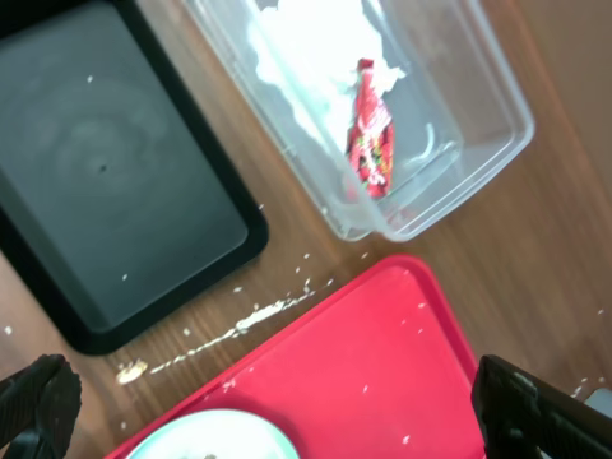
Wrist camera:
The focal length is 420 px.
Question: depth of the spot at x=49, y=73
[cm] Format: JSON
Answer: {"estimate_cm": 33.1}

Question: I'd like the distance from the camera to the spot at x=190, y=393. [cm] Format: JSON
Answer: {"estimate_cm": 37.5}

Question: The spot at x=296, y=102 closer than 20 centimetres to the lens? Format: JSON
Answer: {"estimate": false}

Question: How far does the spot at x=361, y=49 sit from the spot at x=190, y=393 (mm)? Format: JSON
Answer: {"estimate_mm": 369}

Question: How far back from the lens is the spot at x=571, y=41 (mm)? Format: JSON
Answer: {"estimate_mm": 551}

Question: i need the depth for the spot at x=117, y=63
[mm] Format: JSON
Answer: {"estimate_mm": 350}

